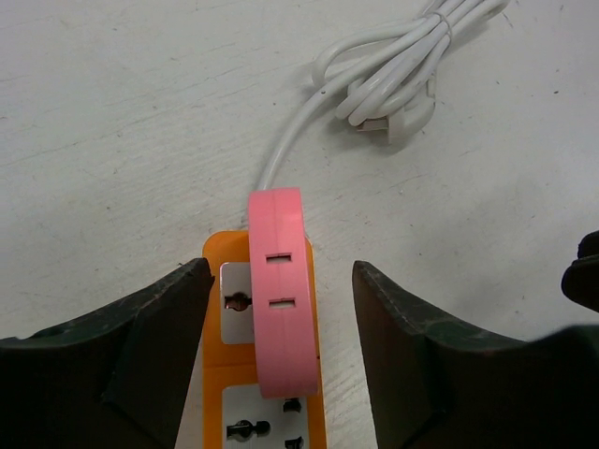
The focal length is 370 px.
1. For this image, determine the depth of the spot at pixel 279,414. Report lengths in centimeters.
14 centimeters
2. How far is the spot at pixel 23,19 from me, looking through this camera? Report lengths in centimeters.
20 centimeters
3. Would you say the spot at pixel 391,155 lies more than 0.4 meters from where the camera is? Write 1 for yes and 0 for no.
0
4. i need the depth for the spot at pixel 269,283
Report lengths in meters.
0.10 meters
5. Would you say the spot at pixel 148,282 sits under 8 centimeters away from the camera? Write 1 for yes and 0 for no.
0
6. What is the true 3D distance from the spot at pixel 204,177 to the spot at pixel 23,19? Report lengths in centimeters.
13 centimeters
